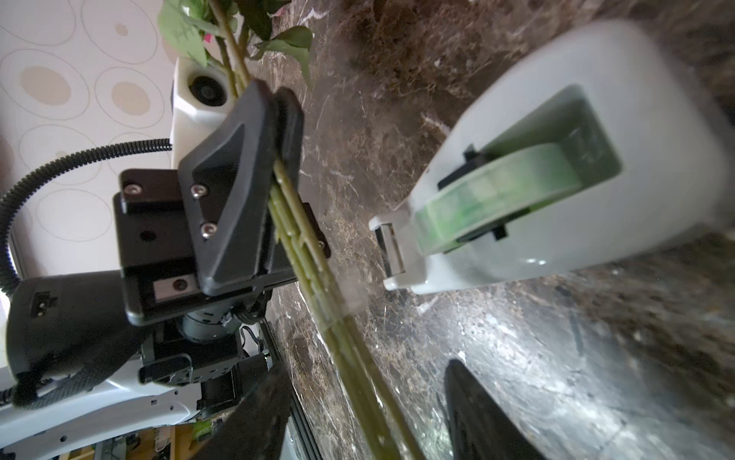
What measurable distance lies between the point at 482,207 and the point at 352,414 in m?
0.275

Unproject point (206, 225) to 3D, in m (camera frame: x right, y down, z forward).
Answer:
(-0.074, -0.002, 0.118)

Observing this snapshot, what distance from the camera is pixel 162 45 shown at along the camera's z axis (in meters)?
0.521

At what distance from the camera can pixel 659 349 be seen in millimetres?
85

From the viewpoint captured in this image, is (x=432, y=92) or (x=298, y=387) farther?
(x=298, y=387)

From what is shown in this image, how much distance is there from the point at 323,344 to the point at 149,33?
647mm

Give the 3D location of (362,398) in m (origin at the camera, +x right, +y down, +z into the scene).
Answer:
(-0.001, 0.052, 0.084)

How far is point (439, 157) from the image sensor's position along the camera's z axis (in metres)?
0.102

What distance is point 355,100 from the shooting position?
222 mm

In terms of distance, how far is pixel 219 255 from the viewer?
11.1cm

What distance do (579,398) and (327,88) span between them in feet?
0.930

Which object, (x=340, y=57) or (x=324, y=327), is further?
(x=340, y=57)

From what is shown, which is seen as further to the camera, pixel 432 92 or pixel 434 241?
pixel 432 92

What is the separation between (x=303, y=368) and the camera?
0.391 metres

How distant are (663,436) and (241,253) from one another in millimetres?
166

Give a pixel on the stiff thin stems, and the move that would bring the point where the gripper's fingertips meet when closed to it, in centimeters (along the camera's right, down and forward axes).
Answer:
[310, 259], offset (-2.2, -4.0, 0.3)

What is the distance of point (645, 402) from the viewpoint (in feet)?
0.289

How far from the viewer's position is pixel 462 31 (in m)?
0.135
